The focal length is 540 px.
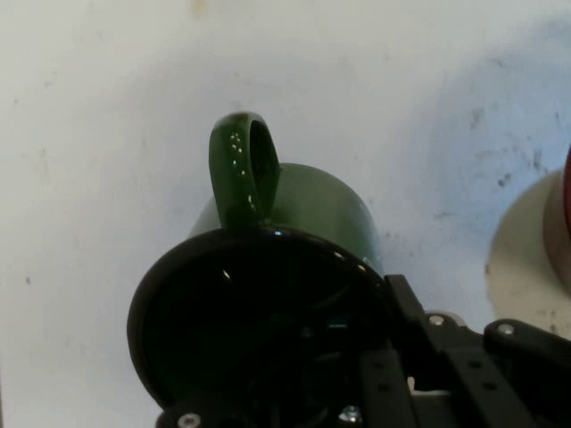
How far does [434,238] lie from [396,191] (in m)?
0.028

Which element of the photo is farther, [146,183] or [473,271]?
[146,183]

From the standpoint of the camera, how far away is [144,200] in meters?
0.299

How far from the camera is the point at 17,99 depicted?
33.6cm

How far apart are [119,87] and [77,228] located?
85 mm

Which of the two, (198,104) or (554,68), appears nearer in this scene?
(554,68)

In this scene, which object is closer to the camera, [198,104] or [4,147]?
[198,104]

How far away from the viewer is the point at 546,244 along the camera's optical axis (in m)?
0.236

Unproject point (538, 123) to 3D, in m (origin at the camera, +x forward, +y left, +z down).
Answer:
(0.244, -0.113, -0.041)

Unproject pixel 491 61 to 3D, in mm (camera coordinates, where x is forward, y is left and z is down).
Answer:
(255, -96, -71)

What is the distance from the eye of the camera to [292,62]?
287 millimetres

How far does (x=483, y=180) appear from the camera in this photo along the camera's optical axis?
9.74 inches

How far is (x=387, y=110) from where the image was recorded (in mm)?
267

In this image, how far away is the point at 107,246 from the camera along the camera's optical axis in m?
0.302

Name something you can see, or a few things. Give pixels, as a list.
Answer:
- green mug (304, 215)
- red mug (564, 232)

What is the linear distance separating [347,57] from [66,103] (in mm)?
170

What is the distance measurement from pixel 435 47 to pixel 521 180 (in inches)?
3.02

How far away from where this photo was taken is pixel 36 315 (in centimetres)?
30.8
